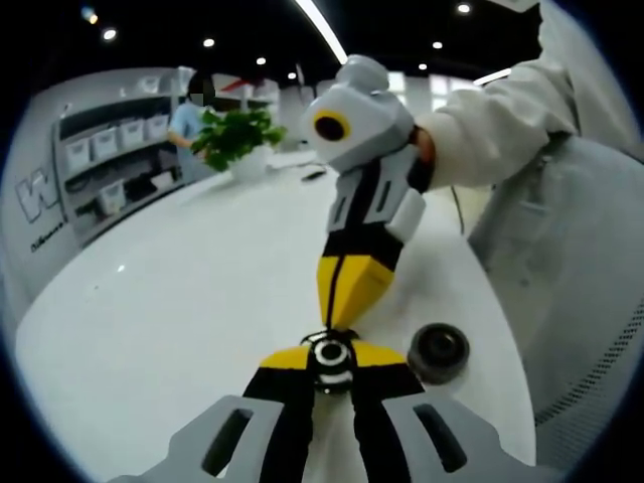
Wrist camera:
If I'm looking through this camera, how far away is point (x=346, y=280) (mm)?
It's 125 mm away.
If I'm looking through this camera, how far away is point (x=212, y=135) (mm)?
It's 589 mm away.
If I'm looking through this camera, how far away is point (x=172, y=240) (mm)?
It's 349 mm away.
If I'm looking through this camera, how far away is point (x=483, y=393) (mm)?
It's 87 mm away.
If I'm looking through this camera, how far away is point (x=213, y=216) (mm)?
It's 437 mm away.
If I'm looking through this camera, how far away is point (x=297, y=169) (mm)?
It's 846 mm away.
